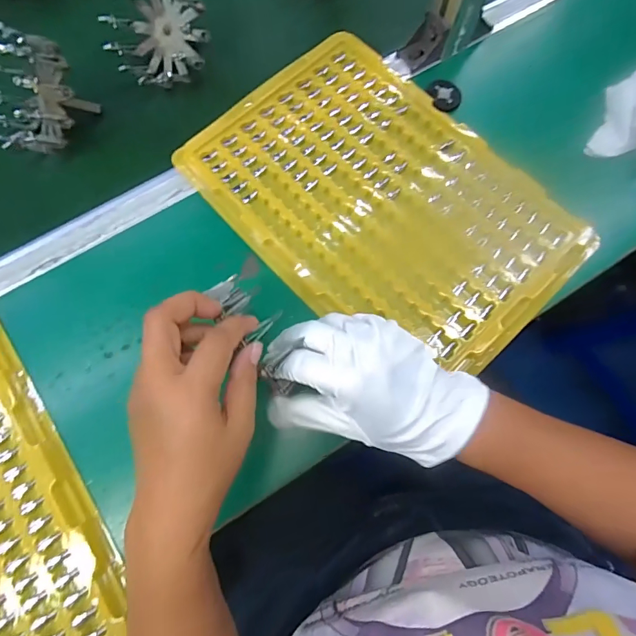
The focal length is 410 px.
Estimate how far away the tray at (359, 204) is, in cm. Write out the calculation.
Opposite edges: (240, 99), (520, 330)
Real span ~ 37.6 cm
Apparent span = sqrt((520 - 240)**2 + (330 - 99)**2) = 363 px
Distance = focal length * real span / apparent span = 410 * 37.6 / 363 = 42.5 cm
